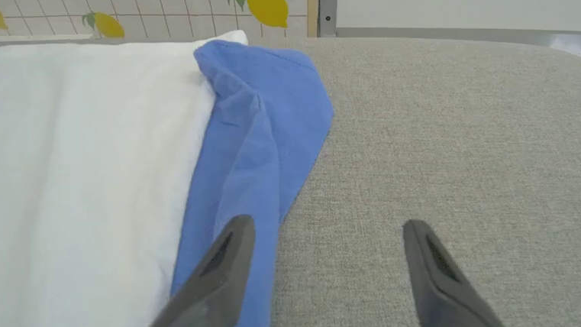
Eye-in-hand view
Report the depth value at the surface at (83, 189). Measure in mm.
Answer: 189 mm.
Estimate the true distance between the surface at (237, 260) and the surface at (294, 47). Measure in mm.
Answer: 273 mm.
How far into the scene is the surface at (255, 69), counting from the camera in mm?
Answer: 248 mm.
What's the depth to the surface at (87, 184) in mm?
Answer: 192 mm.
